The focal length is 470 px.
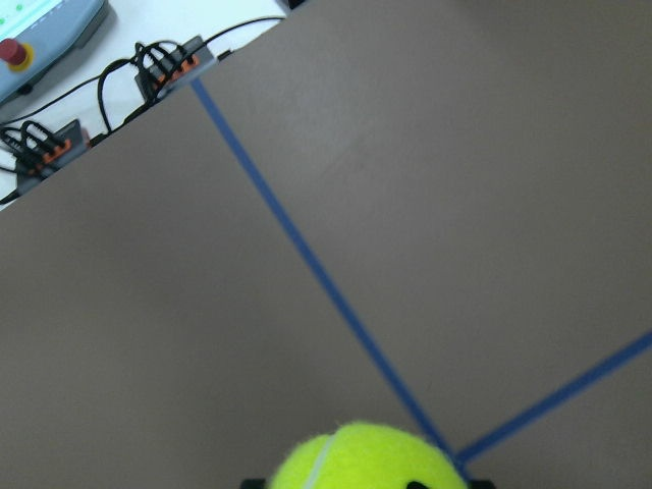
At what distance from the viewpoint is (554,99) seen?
38.1cm

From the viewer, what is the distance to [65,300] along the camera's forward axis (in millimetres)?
413

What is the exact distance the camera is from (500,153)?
0.379m

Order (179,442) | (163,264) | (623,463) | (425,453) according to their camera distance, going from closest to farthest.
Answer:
1. (425,453)
2. (623,463)
3. (179,442)
4. (163,264)

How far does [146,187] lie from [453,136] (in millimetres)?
271

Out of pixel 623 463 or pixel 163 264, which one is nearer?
pixel 623 463

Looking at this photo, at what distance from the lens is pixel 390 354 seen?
366mm

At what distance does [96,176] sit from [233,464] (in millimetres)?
278

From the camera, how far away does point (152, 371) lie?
391mm

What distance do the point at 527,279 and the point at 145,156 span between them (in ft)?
1.120

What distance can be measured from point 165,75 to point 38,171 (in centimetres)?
16.1

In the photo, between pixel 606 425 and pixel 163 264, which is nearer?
pixel 606 425

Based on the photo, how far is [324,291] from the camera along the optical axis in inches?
15.01

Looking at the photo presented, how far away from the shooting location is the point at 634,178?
362 mm

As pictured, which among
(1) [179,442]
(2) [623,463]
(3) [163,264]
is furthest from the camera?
(3) [163,264]

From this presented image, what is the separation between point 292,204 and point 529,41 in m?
0.240

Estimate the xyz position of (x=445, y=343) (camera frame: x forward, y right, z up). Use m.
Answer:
(0.361, 0.092, -0.078)

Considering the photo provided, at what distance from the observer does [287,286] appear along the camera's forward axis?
386 millimetres

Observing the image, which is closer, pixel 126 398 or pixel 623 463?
pixel 623 463

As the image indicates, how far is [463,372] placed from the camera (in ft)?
1.167

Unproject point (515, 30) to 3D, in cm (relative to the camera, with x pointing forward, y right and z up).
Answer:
(39.5, 16.0, 17.9)

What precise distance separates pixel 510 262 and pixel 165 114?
1.067 feet

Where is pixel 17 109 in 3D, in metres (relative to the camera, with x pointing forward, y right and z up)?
(0.557, -0.367, 0.159)
